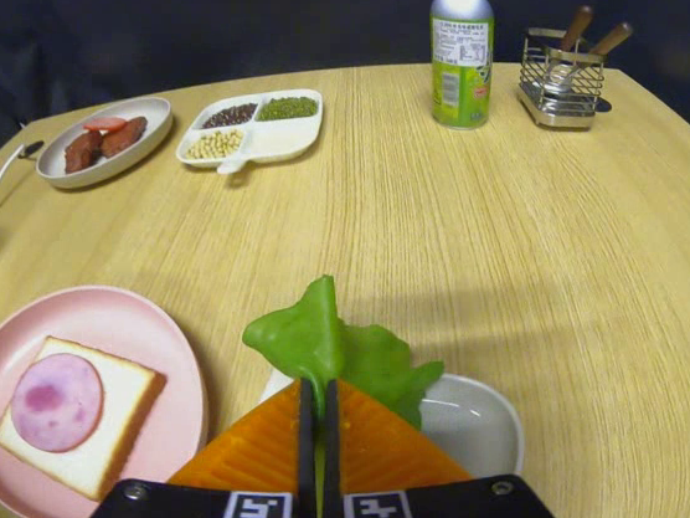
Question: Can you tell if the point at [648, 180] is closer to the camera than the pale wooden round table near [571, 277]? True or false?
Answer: false

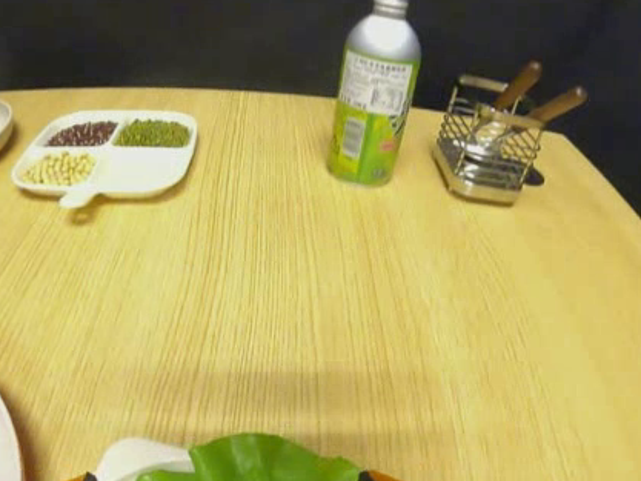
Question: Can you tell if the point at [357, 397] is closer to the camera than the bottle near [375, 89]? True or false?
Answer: true

